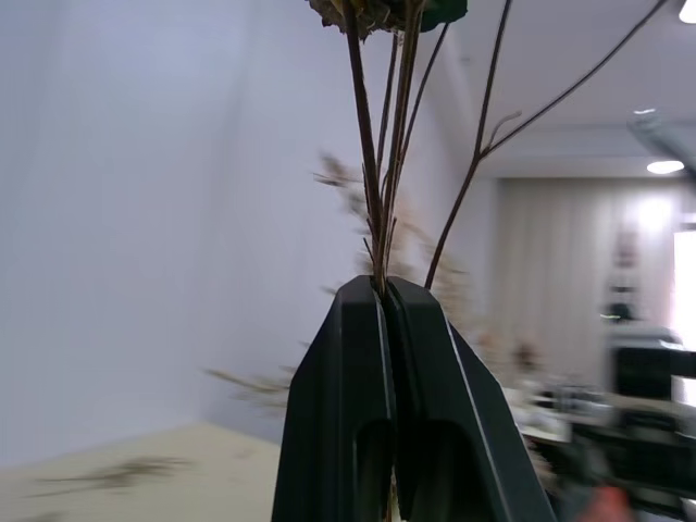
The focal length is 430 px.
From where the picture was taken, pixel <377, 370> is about 63 mm away.
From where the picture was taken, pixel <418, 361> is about 65 mm away.
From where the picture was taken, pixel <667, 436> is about 220 mm away.
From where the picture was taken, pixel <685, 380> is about 217 mm away.
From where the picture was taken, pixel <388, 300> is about 82 mm away.
